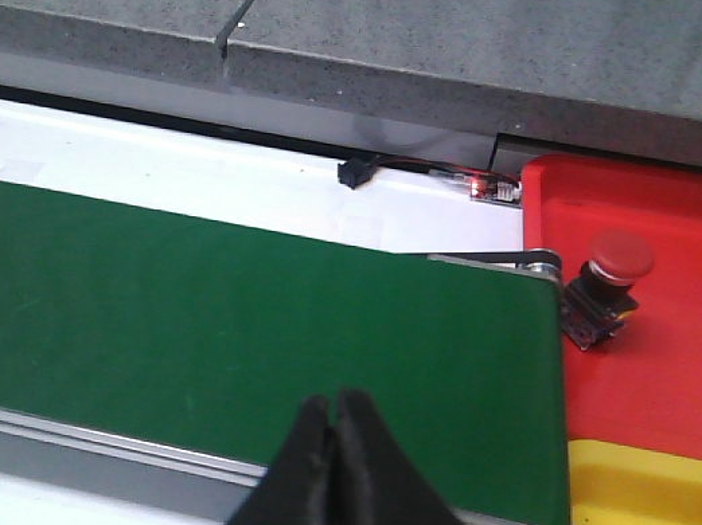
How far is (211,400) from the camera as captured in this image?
12.37 inches

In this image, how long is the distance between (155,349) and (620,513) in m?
0.262

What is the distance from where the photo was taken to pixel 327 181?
0.545m

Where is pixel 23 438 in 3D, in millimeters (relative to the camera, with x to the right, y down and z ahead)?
(-170, 92, 341)

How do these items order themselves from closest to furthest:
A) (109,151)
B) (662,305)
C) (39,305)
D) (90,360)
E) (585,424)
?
(90,360), (39,305), (585,424), (662,305), (109,151)

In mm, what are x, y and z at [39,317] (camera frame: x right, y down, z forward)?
(-161, 29, 340)

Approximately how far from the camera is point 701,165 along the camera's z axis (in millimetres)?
497

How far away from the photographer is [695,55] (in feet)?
1.775

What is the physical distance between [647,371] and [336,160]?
0.288 meters

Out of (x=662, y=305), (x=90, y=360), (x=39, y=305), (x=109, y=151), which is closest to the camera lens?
(x=90, y=360)

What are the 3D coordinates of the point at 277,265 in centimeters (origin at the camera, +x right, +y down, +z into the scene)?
(-4.2, 0.2, 37.9)

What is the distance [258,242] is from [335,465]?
1.010 ft

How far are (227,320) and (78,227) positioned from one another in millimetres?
115

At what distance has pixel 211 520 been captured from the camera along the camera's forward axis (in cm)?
34.5

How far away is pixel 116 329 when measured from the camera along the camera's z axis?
0.338m

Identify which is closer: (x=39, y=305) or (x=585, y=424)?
(x=39, y=305)

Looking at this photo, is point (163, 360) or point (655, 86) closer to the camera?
point (163, 360)

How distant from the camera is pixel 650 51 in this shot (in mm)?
539

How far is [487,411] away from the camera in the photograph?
1.062 ft

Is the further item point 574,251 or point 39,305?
point 574,251

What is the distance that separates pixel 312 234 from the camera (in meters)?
0.501

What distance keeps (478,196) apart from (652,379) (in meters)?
0.191

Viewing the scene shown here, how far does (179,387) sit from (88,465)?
0.232ft
